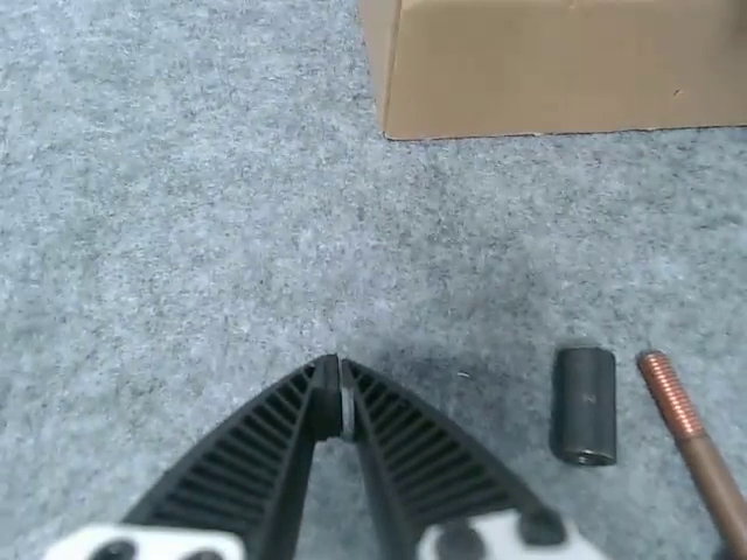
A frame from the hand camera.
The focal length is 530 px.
**Question:** Which is the far one, the loose bolt or the grey table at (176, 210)? Reply in plain English.
**Answer:** Between the loose bolt and the grey table, the object deeper in the scene is the grey table.

**Question:** Measure the loose sleeve for me, longest side. Give it in m. Reply in plain English.
**Answer:** The estimate for the length of the loose sleeve is 0.036 m.

